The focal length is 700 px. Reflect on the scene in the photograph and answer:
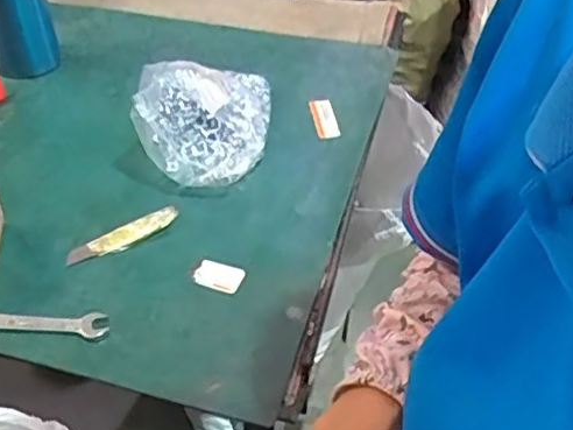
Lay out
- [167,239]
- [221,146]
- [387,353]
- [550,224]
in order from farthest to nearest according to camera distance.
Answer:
1. [221,146]
2. [167,239]
3. [387,353]
4. [550,224]

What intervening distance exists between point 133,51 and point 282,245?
18.34 inches

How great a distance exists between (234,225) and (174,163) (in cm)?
12.0

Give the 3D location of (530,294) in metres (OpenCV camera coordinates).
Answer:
(0.085, 0.028, 0.245)

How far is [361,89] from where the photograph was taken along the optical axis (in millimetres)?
844

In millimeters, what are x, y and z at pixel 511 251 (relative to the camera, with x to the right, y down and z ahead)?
(80, 13, 251)

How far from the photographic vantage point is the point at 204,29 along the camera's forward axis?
1.01m

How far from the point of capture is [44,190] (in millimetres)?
735

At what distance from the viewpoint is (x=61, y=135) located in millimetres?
834

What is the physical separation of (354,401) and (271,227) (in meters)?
0.33

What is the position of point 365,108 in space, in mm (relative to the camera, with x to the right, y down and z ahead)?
(91, -123, 812)

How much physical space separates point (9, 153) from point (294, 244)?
0.37m

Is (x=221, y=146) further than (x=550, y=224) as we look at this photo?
Yes

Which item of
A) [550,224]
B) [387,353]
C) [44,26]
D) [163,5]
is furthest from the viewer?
[163,5]

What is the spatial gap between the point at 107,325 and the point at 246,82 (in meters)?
0.37

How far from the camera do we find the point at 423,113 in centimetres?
91.9

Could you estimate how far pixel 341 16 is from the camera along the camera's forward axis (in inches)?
38.47

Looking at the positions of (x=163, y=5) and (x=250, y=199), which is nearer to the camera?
(x=250, y=199)

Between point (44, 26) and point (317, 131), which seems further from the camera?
point (44, 26)

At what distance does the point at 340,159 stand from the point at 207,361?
288mm

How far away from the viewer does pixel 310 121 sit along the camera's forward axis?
0.82 m

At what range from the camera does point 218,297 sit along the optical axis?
2.040ft

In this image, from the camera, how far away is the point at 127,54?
3.243 feet
